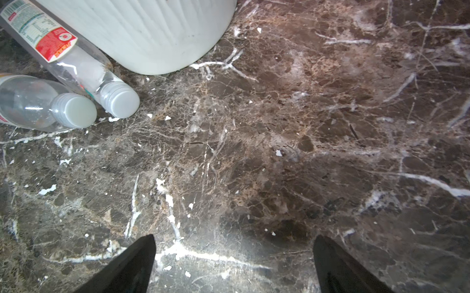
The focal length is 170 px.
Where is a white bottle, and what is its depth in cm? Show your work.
Position in the image: (40, 105)
Opposite edges: (42, 130), (50, 80)
Apparent size = √((50 - 42)² + (130 - 80)²) = 51 px
Physical size ≈ 6.1 cm
Distance from the camera = focal length × physical size / apparent size = 170 × 6.1 / 51 = 20.3 cm
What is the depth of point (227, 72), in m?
0.216
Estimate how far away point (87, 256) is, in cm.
20.5
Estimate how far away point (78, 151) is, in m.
0.239
